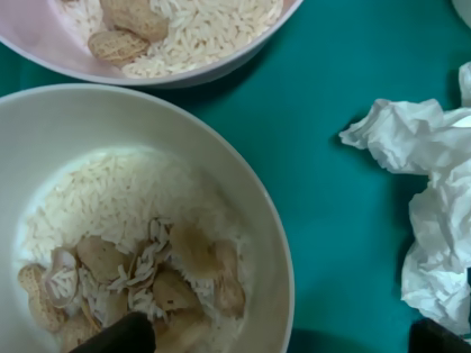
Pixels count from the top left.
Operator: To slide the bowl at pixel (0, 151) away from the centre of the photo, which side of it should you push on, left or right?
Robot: Right.
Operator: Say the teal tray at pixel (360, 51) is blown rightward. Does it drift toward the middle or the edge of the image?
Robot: The edge.
